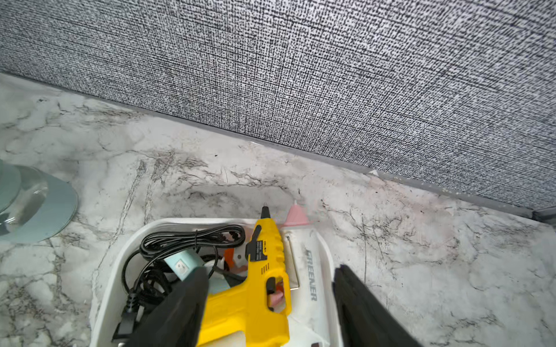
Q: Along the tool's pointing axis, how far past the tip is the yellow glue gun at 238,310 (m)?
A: approx. 0.033 metres
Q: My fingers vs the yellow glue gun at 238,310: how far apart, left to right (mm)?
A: left 28 millimetres
